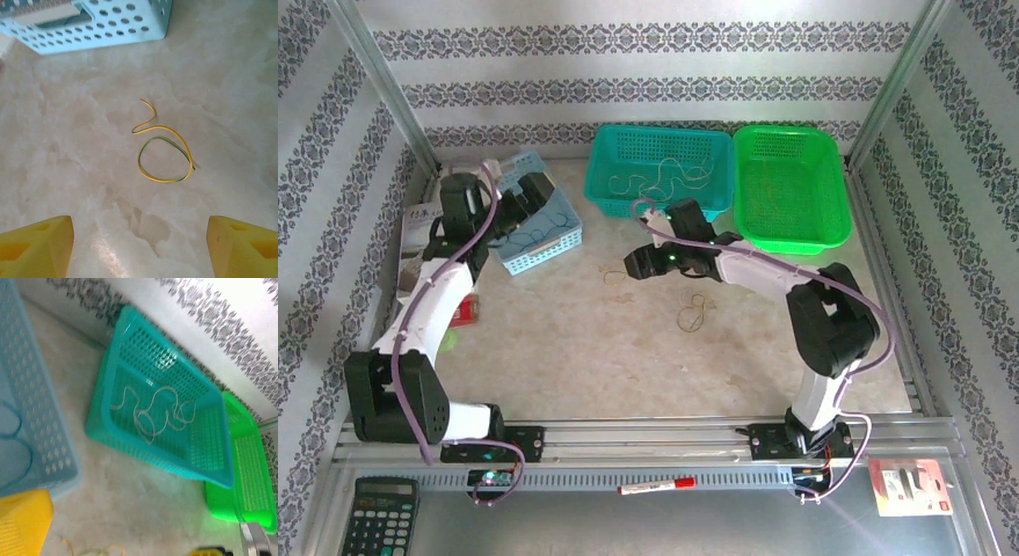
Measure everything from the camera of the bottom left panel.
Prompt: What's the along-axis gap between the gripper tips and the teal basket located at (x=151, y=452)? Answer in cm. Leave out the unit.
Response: 20.1

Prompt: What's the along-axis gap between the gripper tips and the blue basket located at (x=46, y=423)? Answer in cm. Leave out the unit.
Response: 17.3

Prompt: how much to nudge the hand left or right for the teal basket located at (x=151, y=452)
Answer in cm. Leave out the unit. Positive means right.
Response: -2.0

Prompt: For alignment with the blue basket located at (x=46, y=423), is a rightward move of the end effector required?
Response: no

